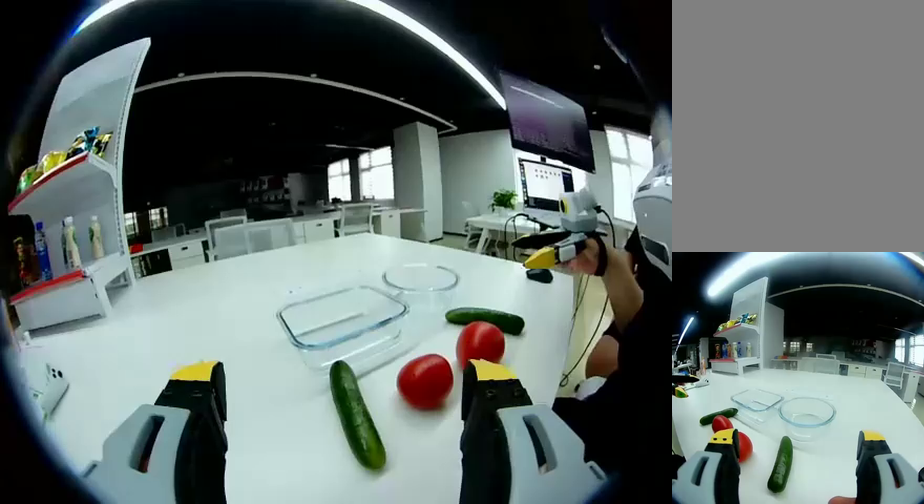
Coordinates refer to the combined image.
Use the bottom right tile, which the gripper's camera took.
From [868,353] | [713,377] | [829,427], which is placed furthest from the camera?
[868,353]

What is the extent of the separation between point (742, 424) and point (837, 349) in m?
3.656

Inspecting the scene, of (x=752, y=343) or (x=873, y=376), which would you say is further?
(x=873, y=376)

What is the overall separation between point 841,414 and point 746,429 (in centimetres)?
34.2

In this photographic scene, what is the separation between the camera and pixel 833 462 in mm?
187

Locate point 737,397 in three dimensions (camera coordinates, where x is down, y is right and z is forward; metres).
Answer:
(0.082, -0.253, 0.408)

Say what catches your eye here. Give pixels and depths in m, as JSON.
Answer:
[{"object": "bowl", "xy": [807, 412], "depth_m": 0.396}]

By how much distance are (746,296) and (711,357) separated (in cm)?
563.0

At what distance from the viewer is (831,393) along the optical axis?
615 millimetres

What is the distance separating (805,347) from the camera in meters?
3.793

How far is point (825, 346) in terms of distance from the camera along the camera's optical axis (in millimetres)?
3562

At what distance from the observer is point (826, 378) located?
93.1 centimetres

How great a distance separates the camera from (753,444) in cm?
23.6

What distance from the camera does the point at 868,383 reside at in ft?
2.651

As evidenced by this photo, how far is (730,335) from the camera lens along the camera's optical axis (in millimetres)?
1249

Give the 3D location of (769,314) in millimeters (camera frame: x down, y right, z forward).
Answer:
(-1904, -847, 2828)

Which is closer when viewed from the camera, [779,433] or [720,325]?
[779,433]

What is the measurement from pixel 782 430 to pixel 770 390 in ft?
1.163
